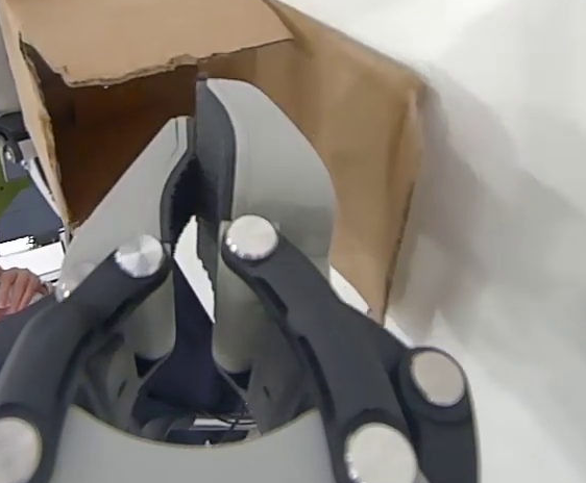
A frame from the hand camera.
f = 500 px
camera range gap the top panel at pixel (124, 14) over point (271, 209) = 48 millimeters
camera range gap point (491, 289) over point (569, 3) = 42 millimeters
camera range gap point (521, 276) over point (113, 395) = 27 millimeters
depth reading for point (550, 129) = 91 millimeters
